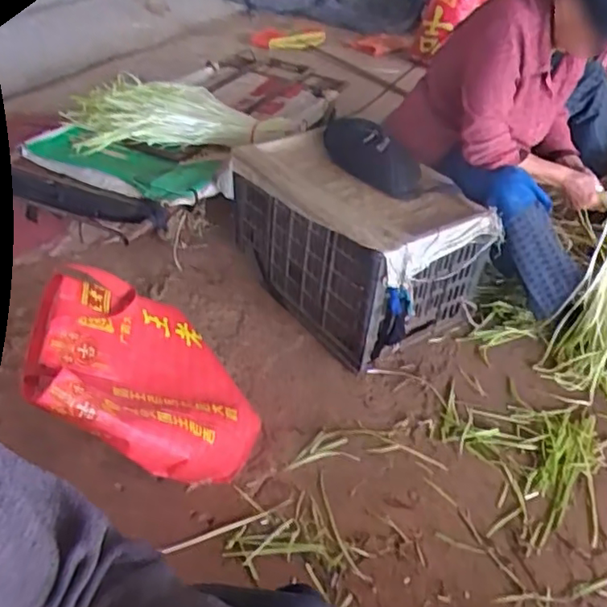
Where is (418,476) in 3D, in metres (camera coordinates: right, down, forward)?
(0.204, 0.307, 1.111)

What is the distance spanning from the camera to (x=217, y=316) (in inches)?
54.87

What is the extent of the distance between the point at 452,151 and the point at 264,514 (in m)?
0.913

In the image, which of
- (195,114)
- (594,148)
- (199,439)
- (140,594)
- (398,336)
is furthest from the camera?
(594,148)

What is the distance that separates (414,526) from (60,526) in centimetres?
74.8

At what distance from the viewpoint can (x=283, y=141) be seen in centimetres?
154.1

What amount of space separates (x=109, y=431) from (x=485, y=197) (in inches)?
34.47

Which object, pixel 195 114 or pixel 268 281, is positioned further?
pixel 195 114

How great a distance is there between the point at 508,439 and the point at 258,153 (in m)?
0.808

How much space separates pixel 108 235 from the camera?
1508mm

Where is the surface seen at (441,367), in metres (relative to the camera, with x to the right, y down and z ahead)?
(0.294, 0.136, 1.328)

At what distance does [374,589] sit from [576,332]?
30.21 inches

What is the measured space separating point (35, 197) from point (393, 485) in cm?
97.7

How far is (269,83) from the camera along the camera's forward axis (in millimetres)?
2118

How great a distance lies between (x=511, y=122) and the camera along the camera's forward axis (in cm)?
141.1

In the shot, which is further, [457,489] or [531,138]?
[531,138]

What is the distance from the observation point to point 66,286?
39.44 inches

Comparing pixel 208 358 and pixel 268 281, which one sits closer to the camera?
pixel 208 358

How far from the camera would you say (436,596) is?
0.931 meters

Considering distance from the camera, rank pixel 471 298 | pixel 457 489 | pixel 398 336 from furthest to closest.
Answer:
pixel 471 298, pixel 398 336, pixel 457 489

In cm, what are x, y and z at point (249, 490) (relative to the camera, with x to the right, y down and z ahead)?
(-9.1, 31.4, 104.9)

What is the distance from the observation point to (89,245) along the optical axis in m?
1.524

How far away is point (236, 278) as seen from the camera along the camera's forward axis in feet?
4.969
